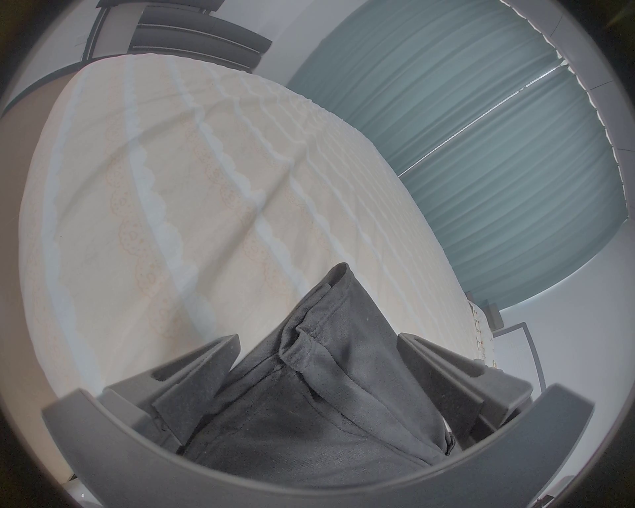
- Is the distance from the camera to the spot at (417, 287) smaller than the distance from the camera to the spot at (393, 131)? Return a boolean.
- true
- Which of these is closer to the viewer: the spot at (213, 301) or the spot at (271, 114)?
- the spot at (213, 301)
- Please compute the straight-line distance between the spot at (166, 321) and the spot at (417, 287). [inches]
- around 15 in
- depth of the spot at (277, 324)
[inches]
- around 4 in
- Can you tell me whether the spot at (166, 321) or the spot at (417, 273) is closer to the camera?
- the spot at (166, 321)
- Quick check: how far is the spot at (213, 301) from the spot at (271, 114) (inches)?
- around 13 in
